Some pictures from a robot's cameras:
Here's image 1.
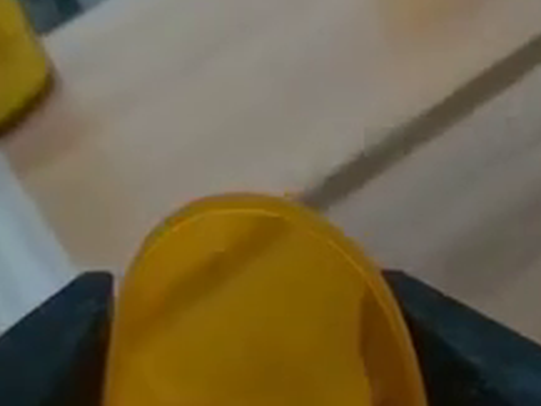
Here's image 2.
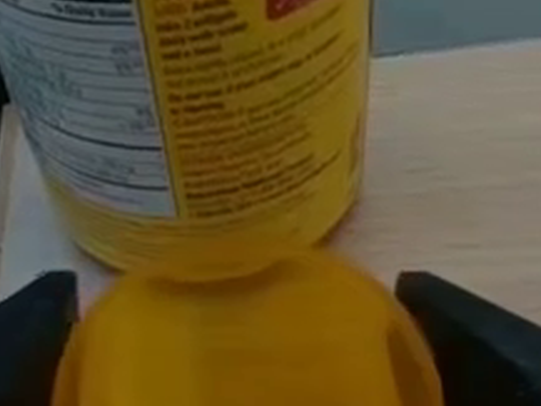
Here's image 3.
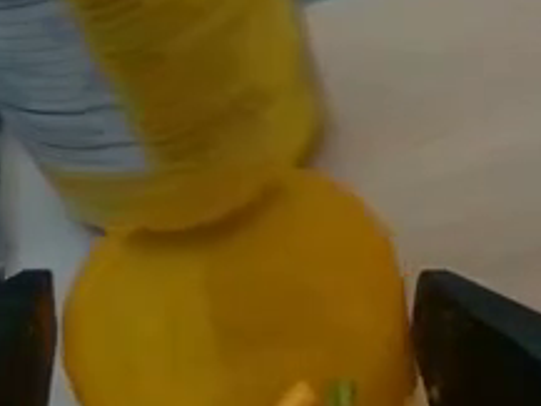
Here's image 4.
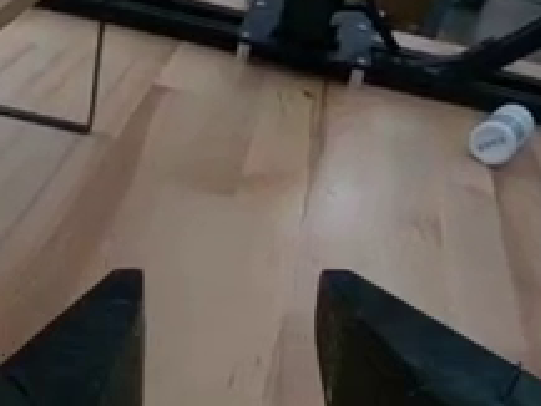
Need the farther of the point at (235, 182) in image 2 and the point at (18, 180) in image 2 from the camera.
The point at (18, 180) in image 2.

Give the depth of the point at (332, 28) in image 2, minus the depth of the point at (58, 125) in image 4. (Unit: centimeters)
-44.3 cm.

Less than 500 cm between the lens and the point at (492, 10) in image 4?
Yes.

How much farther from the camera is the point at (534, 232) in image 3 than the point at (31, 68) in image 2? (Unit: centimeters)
3.9 cm.

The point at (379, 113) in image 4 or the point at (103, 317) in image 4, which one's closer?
The point at (103, 317) in image 4.

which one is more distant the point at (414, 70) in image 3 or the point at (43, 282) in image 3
The point at (414, 70) in image 3.

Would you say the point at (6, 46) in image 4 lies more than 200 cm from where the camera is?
No.

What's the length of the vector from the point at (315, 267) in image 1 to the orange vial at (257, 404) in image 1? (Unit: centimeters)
1.7 cm.

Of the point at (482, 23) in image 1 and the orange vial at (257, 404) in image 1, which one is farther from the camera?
The point at (482, 23) in image 1.

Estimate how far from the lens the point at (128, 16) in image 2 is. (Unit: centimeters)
11.5 cm.

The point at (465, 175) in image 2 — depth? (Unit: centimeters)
19.2 cm.

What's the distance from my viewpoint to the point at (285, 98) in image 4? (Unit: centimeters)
70.9 cm.

